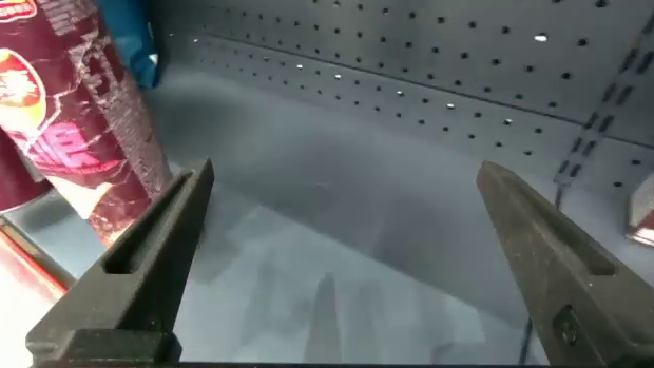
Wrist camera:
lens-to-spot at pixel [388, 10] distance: 29 cm
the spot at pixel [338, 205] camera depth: 31 cm
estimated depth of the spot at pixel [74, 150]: 18 cm
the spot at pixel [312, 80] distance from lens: 39 cm
